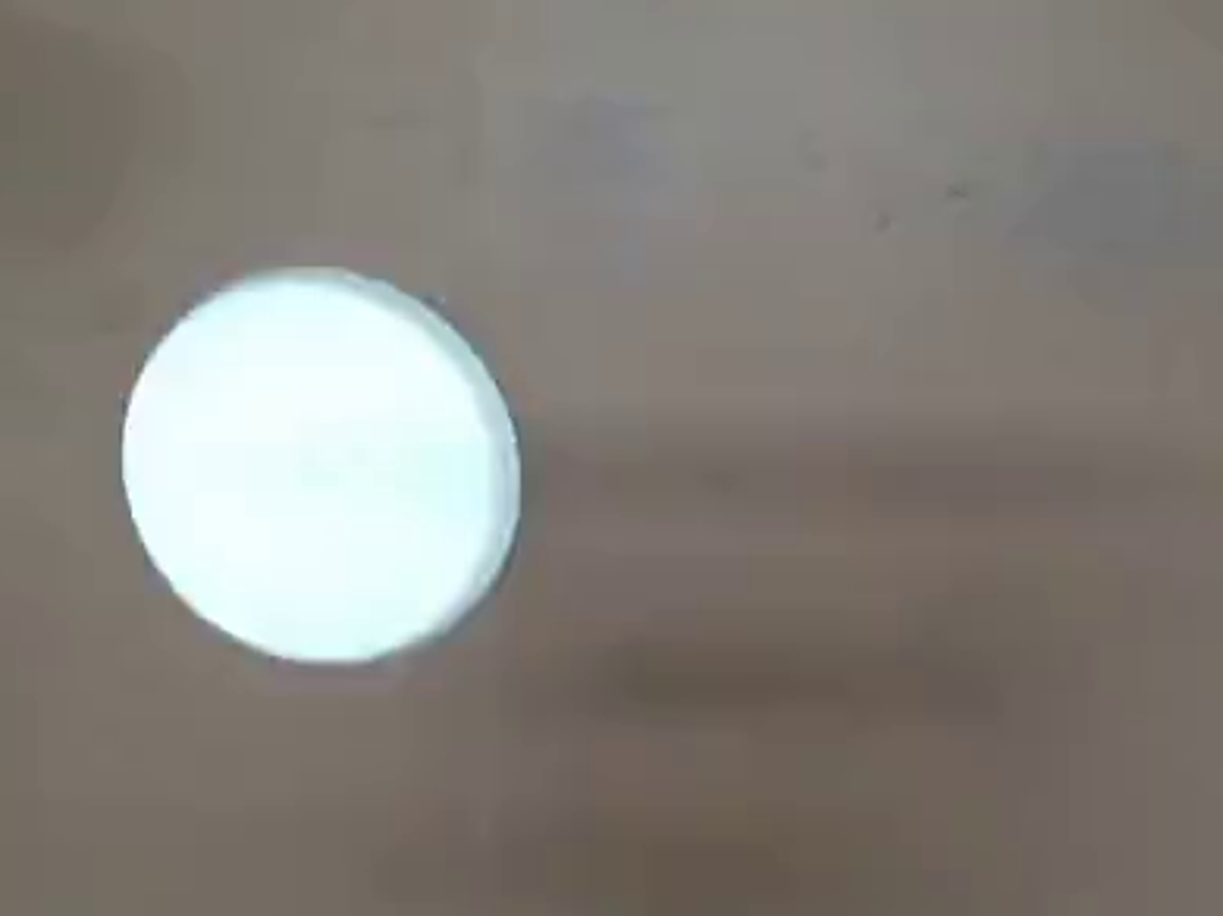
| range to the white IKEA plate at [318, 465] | 53.5 cm |
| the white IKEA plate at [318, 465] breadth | 17.6 cm |
